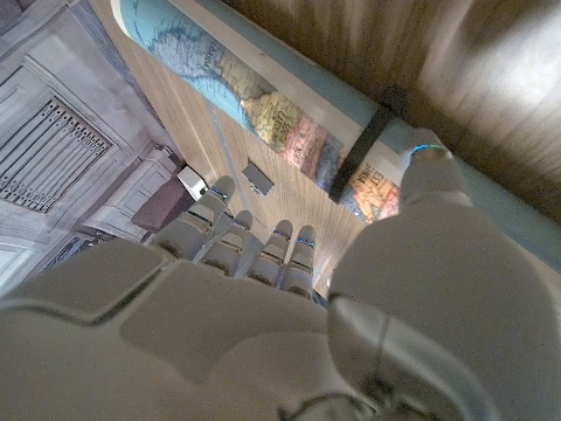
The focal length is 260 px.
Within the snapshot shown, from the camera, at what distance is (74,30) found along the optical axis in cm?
48.2

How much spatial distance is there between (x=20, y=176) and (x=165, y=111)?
0.935ft

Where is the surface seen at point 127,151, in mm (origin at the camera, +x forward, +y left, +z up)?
(683, 378, 135)

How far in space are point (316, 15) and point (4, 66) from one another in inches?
20.90

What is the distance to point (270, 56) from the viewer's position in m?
0.165

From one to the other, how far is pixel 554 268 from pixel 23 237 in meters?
0.824

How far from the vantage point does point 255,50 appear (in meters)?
0.168

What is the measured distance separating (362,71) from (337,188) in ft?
0.239

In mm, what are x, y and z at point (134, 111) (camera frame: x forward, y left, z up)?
(643, 338, 213)

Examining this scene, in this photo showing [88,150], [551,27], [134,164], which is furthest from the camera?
[134,164]

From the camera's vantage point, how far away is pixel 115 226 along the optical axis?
0.765m

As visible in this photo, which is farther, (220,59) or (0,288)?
(0,288)

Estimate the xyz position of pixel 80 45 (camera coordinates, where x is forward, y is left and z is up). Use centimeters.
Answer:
(49.8, 35.4, 27.1)

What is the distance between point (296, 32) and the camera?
0.607 feet

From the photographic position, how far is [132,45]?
1.508 ft

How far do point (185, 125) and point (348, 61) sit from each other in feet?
1.554

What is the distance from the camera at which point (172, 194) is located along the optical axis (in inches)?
35.20

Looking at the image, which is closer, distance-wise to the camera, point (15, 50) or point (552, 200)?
point (552, 200)

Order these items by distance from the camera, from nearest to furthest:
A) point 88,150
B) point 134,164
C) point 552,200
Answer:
point 552,200 → point 88,150 → point 134,164

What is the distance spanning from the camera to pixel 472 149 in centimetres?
14.9

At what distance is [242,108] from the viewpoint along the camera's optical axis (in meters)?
0.183

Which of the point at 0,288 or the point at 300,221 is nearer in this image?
the point at 300,221

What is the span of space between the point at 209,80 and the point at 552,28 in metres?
0.180
